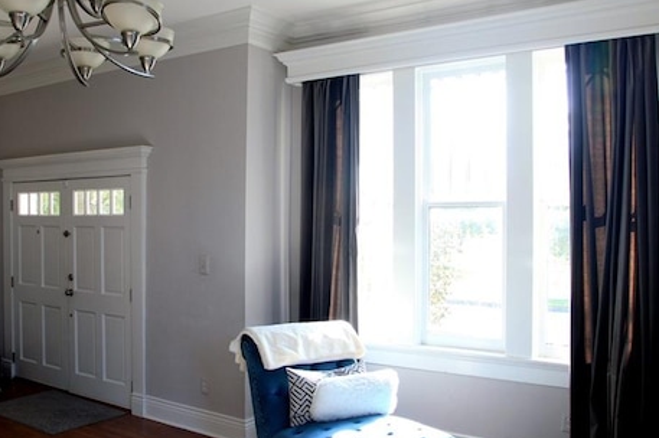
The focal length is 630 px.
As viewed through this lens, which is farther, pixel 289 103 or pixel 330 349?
pixel 289 103

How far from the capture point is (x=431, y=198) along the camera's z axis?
13.5ft

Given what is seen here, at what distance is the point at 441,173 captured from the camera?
4.08 m

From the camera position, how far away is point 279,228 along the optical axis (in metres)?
4.43

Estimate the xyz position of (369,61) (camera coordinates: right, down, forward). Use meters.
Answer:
(0.26, -1.02, 4.08)

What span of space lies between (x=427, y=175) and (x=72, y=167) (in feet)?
9.71

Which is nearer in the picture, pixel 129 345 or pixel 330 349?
pixel 330 349

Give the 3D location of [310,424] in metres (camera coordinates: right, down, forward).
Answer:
(-0.10, 1.07, 3.26)

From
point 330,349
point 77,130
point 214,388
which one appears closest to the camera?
point 330,349

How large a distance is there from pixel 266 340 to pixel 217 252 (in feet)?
3.49

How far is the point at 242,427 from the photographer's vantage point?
4.17 metres

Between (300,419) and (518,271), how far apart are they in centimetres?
153

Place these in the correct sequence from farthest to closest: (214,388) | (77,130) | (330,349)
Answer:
(77,130) > (214,388) > (330,349)

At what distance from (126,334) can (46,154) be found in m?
1.80

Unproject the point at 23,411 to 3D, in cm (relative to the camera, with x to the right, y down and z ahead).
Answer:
(-237, 149, 469)

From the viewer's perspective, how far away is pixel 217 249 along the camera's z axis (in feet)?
14.1

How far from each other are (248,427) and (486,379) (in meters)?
1.58

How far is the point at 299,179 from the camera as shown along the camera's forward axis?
4487 mm

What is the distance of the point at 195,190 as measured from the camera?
174 inches

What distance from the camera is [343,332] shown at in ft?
12.2

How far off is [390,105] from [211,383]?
89.8 inches

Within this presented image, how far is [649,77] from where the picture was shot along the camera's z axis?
3.32 meters

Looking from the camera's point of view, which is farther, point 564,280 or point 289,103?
point 289,103
